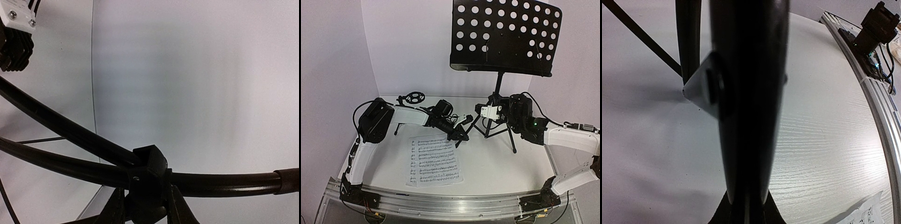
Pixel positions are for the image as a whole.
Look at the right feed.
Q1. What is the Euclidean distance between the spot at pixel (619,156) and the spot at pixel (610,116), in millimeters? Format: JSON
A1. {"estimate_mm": 56}

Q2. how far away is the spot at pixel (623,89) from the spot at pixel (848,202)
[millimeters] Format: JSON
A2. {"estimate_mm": 336}

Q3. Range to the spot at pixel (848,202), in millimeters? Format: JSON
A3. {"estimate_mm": 154}

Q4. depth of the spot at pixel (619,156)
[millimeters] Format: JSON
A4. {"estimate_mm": 130}

